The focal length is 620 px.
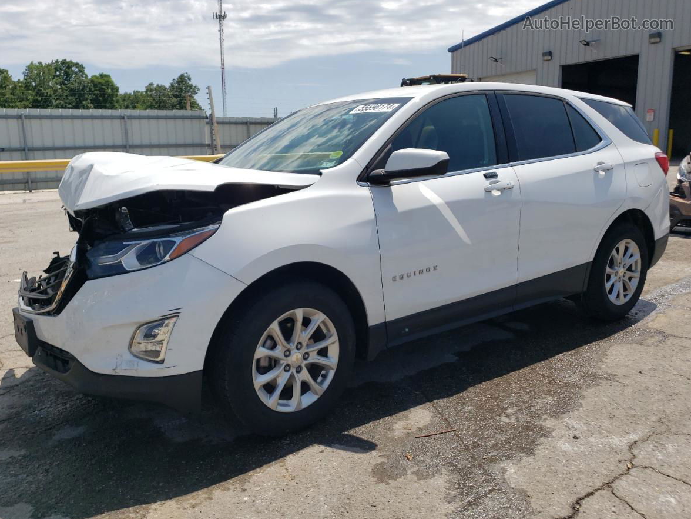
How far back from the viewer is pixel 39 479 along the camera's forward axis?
2.83 meters

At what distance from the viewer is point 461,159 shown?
384 cm

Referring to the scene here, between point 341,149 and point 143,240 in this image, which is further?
point 341,149

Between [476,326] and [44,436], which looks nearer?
[44,436]

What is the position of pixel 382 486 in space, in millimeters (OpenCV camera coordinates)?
(164, 1000, 2739)

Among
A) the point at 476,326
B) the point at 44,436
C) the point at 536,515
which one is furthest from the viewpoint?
the point at 476,326

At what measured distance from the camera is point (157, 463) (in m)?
2.97

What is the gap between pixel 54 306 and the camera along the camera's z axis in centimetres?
296

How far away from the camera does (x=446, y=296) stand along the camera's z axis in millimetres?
3655

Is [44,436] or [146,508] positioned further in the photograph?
[44,436]

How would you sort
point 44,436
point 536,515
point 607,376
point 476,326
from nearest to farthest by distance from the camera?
point 536,515 < point 44,436 < point 607,376 < point 476,326

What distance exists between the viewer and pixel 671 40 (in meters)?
20.1

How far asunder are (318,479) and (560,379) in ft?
6.00

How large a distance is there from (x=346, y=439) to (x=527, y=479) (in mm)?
888

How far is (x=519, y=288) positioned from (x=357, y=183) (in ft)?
4.67

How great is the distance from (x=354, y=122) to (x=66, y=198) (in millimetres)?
1679

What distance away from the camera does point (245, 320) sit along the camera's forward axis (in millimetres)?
2889

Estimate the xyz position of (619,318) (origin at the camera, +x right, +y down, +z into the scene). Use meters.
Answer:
(2.14, 0.46, 4.88)

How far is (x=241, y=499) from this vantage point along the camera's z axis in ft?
8.73

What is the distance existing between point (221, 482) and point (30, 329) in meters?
1.24

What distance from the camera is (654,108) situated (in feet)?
67.7

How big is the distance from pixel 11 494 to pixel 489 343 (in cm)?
315

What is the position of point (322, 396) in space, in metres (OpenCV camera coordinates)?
(-0.12, 0.71, 3.23)
